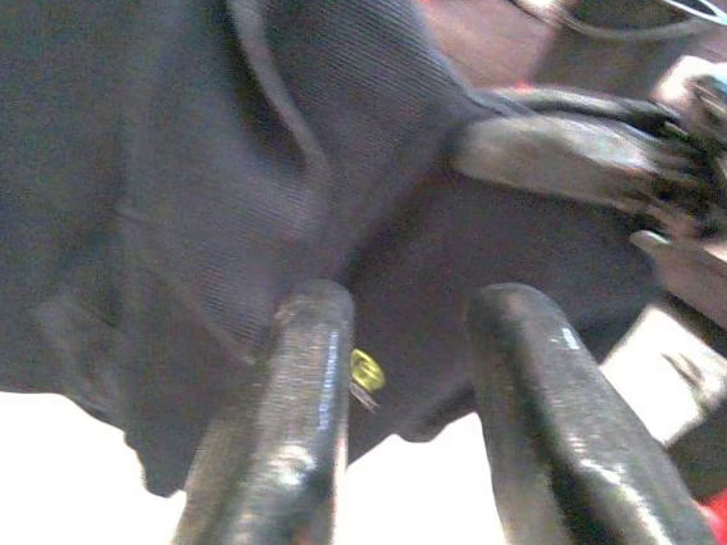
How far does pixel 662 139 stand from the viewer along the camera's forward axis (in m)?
0.176

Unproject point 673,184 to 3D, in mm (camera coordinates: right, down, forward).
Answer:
(105, -30, 171)

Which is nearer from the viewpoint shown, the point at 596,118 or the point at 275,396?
the point at 275,396

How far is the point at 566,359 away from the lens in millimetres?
68

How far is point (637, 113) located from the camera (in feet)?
0.590

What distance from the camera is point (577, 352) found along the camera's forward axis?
7.1cm

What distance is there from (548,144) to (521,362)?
0.124 metres

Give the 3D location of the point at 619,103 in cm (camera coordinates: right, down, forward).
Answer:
(9.2, -6.0, 18.1)

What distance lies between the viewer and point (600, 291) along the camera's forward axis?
0.197 metres

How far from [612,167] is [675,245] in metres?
0.039

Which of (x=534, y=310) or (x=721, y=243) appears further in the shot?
(x=721, y=243)

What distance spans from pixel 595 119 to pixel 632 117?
1.7 cm

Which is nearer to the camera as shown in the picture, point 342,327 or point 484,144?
point 342,327

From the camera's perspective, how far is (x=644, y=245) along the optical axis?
184mm

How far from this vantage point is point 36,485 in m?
0.734

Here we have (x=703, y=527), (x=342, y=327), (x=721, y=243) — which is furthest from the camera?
(x=721, y=243)

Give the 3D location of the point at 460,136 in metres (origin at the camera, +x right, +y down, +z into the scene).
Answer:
(0.033, -0.046, 0.173)

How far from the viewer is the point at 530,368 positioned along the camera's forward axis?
6.7 cm

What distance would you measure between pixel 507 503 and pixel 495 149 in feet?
0.431

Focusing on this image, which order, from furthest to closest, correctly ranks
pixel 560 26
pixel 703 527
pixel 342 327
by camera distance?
pixel 560 26
pixel 342 327
pixel 703 527

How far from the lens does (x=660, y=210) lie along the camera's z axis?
0.178 metres

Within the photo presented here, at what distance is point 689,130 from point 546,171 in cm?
5.0
